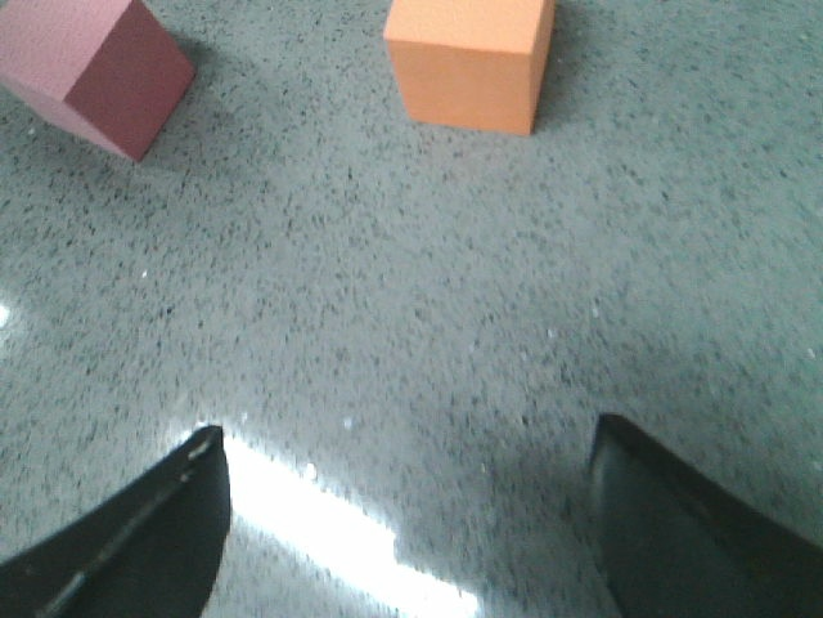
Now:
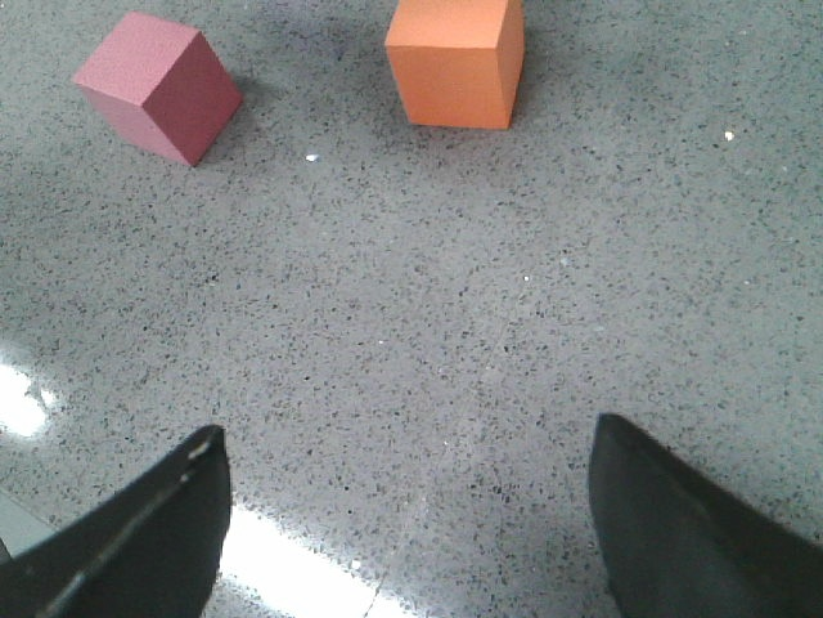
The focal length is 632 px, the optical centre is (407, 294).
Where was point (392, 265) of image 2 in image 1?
[388, 309]
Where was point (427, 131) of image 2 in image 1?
[430, 132]
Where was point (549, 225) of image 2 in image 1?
[578, 267]
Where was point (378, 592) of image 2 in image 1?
out of view
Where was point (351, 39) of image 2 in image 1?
out of view
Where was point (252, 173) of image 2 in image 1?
[212, 174]
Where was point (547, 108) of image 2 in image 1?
[578, 111]
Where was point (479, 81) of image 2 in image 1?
[501, 85]
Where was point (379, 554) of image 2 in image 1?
out of view
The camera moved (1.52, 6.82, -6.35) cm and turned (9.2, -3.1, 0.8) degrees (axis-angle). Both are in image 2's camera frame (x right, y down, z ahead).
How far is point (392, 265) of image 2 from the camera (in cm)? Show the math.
In image 1: (388, 309)
Lens distortion: small
Without the rotation = (388, 309) rotated by (-9.2, 3.1, -0.8) degrees = (423, 412)
Parallax in y = 412 − 265 = 147 px
Pixels from centre = 412 − 294 = 118 px
Depth = (focal length × move down − pixels from centre × move ahead) / parallax = (632 × 6.82 − 118 × (-6.35)) / 147 = (4310.24 − (-749.3)) / 147 = 5059.54 / 147 = 34.4 cm
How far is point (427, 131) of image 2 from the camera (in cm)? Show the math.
In image 1: (430, 132)
Lens distortion: small
Without the rotation = (430, 132) rotated by (-9.2, 3.1, -0.8) degrees = (462, 236)
Parallax in y = 236 − 131 = 105 px
Pixels from centre = 236 − 294 = -58 px
Depth = (focal length × move down − pixels from centre × move ahead) / parallax = (632 × 6.82 − (-58) × (-6.35)) / 105 = (4310.24 − 368.3) / 105 = 3941.94 / 105 = 37.5 cm
